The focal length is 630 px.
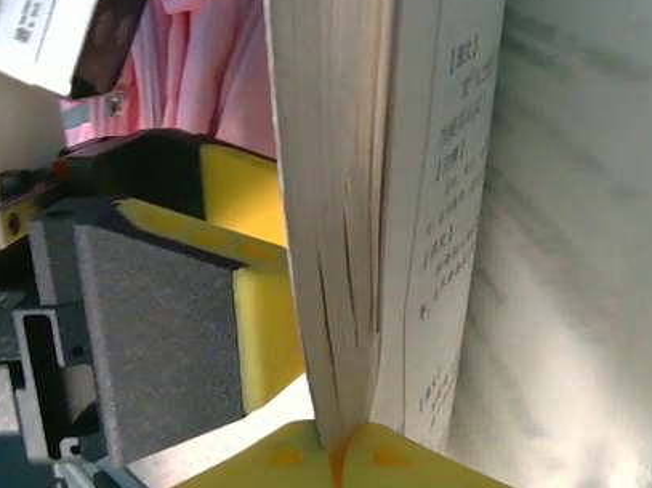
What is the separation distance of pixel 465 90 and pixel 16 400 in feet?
0.438

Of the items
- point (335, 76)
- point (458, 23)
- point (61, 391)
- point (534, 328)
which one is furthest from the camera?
point (534, 328)

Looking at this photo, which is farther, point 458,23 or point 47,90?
point 47,90

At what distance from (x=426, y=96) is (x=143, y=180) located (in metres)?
0.133

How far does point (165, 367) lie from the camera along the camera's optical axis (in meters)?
0.140

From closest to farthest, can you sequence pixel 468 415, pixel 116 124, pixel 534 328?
1. pixel 534 328
2. pixel 468 415
3. pixel 116 124

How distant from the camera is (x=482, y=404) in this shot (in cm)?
23.5

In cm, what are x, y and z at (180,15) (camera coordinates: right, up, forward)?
(-6.1, 9.6, 25.9)

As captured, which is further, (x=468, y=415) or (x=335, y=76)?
(x=468, y=415)

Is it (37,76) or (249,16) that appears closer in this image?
(37,76)

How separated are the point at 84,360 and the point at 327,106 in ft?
0.314

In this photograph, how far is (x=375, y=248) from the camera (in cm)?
10.8

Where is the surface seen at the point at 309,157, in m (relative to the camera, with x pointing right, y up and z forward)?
(-0.002, 0.011, 0.081)

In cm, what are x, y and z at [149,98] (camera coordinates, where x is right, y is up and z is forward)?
(-7.9, 6.5, 27.9)

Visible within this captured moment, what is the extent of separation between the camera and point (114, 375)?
142 mm

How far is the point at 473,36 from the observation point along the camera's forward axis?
142mm

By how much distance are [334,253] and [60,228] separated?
0.074m

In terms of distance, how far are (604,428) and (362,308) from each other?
0.437 ft

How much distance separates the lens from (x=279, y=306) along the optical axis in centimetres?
13.8

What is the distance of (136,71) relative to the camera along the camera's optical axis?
0.283 meters

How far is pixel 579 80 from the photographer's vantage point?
0.595 ft

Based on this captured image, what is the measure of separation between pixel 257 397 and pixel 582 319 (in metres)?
0.111

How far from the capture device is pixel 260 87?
0.249 m
